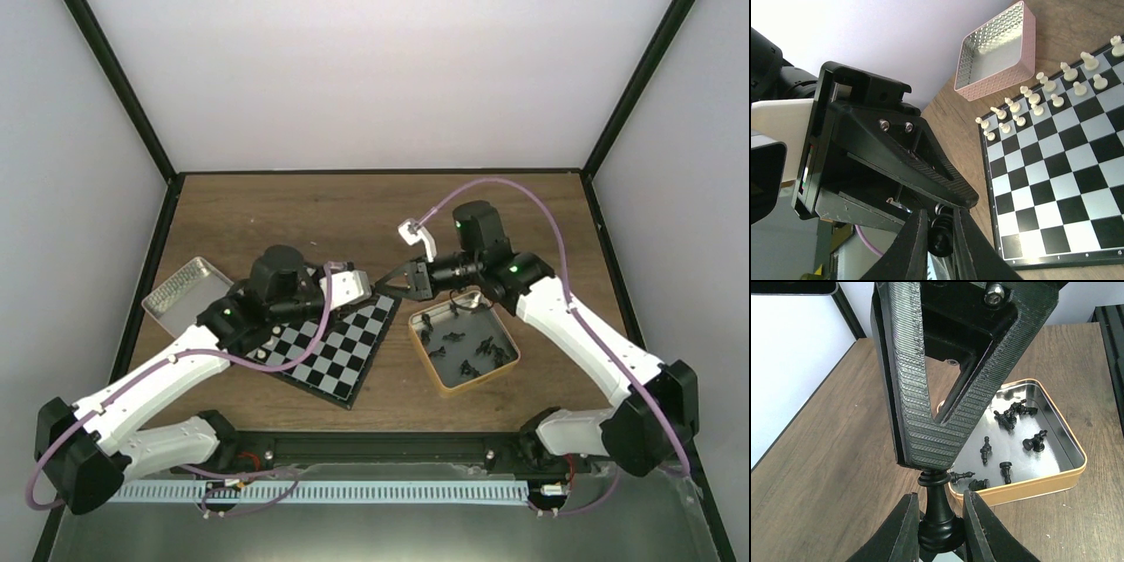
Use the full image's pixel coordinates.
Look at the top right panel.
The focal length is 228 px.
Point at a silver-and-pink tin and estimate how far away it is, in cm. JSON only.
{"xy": [1025, 52], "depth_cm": 42.2}
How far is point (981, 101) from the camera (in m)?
0.519
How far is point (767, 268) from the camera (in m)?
1.986
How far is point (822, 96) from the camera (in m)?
0.131
